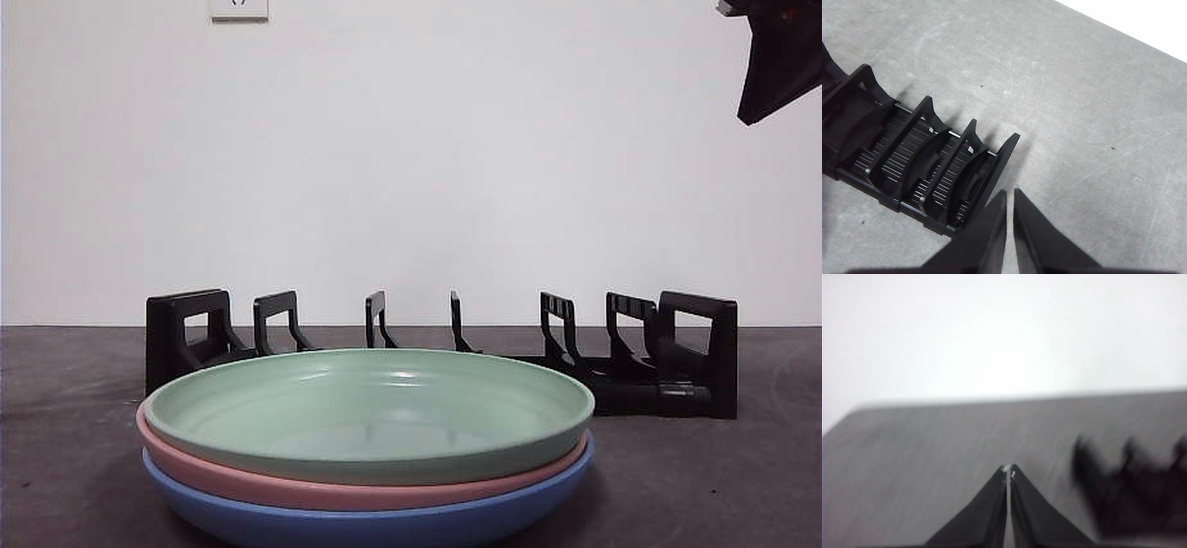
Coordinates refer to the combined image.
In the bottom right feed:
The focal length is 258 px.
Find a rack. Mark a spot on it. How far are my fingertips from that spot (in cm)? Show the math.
Where the fingertips would meet: pixel (1011, 473), depth: about 12.3 cm
Rack: pixel (1132, 493), depth: about 36.9 cm
Ahead = object depth - fingertip depth = 36.9 - 12.3 = 24.6 cm
Right of the fingertips: about 17.4 cm
Down from the fingertips: about 8.8 cm
Straight-line distance = sqrt(ahead^2 + right^2 + down^2) = sqrt(24.6^2 + 17.4^2 + 8.8^2) = 31.4 cm
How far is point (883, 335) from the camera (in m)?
0.654
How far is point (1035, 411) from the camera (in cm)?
65.4
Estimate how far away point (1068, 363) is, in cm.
72.3
